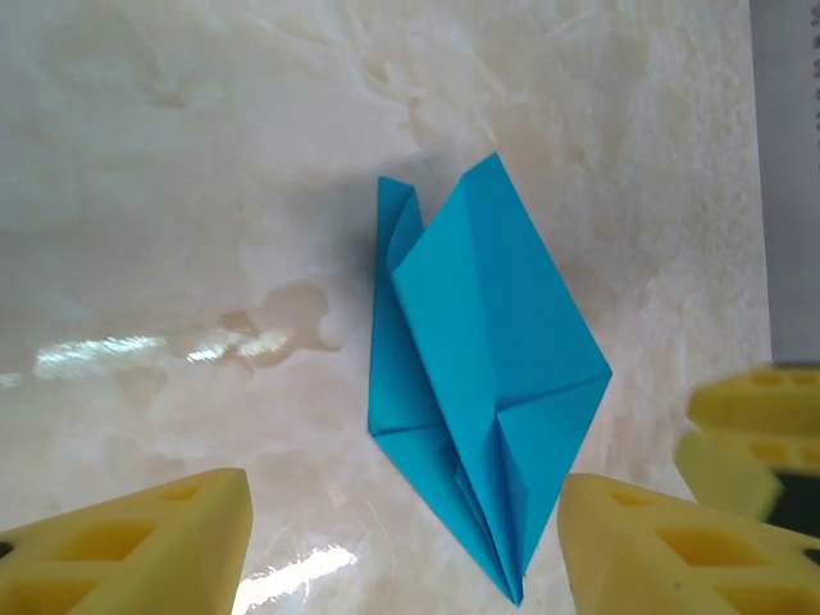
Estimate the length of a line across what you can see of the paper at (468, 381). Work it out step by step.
True size ≈ 9.0 cm
Endpoints: (370, 433), (583, 321)
Size in the image = √((583 − 370)² + (433 − 321)²) = 241 px
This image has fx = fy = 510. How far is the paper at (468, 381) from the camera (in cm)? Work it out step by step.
Depth = focal length × true size / size in the image = 510 × 9.0 / 241 = 19.0 cm
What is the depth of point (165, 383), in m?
0.15
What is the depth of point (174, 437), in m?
0.15
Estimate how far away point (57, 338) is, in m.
0.13
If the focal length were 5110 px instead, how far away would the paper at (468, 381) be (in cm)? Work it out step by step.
Depth = focal length × true size / size in the image = 5110 × 9.0 / 241 = 190.8 cm
